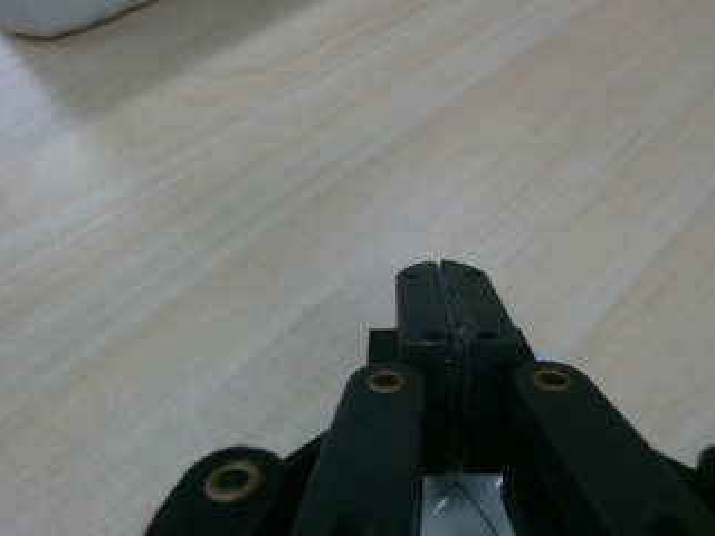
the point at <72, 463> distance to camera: 11.6 cm
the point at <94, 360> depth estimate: 12.6 cm
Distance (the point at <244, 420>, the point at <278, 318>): 2.7 cm
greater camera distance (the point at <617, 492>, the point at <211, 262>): the point at <211, 262>
